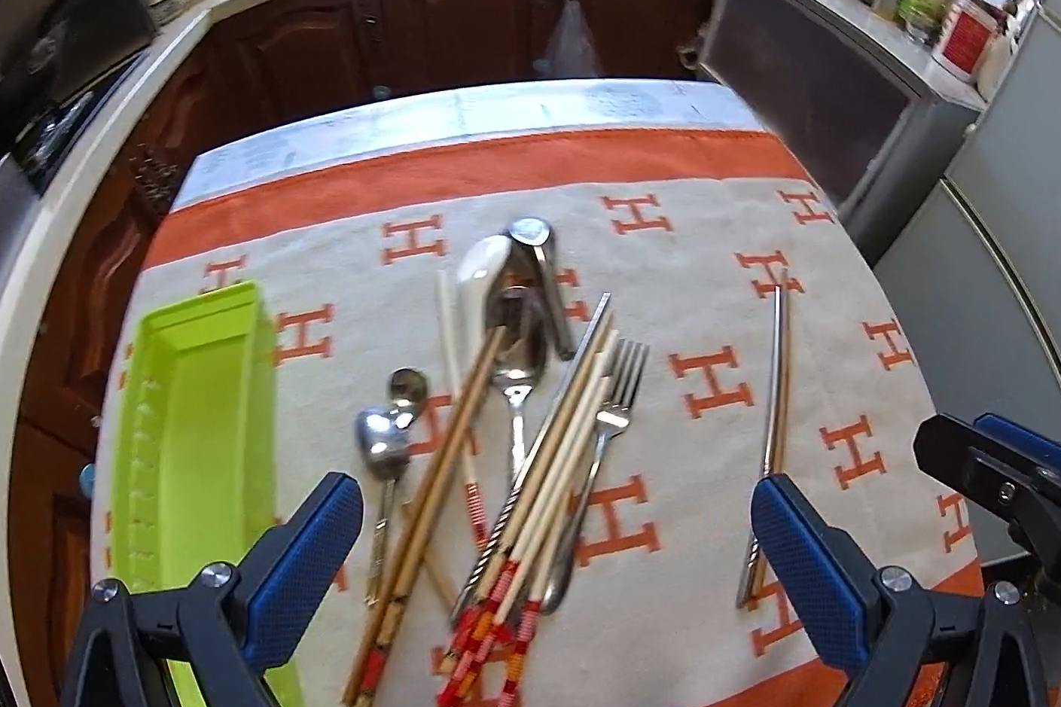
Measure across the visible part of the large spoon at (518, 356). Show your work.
Real span ≈ 10.5 cm
Edge pixels: (515, 287), (523, 461)
Span in the image = √((523 − 515)² + (461 − 287)²) = 174 px
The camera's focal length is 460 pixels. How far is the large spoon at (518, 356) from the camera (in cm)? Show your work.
Distance = focal length × real span ÷ span in the image = 460 × 10.5 ÷ 174 = 27.8 cm
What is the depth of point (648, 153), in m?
0.394
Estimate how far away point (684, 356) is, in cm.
29.3
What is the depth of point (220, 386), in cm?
26.7
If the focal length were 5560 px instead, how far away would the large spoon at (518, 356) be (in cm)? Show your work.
Distance = focal length × real span ÷ span in the image = 5560 × 10.5 ÷ 174 = 335.5 cm
